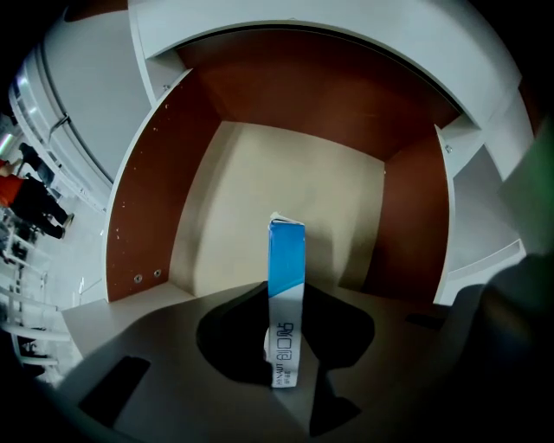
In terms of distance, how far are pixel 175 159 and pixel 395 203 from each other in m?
0.290

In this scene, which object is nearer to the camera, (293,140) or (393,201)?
(393,201)

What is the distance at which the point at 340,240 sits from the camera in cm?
16.3

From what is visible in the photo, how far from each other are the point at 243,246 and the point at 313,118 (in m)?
0.200

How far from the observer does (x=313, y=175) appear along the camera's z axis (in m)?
0.174

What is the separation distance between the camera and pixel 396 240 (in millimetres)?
120

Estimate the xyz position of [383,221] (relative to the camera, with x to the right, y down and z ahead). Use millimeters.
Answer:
(150, 2, 155)

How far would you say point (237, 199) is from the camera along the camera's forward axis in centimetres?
17.2

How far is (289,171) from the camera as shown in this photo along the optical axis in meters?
0.175

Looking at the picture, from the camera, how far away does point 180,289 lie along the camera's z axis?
15.7 cm

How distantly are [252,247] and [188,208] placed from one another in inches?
4.46

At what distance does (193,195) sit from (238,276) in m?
0.135

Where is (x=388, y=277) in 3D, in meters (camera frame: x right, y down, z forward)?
(0.126, 0.066, 0.115)

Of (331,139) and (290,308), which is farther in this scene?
(331,139)

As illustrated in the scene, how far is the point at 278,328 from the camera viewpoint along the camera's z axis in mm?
82

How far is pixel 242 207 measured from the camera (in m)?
0.171

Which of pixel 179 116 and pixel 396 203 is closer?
pixel 179 116

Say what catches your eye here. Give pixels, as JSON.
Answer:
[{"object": "open desk drawer", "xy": [146, 216]}]
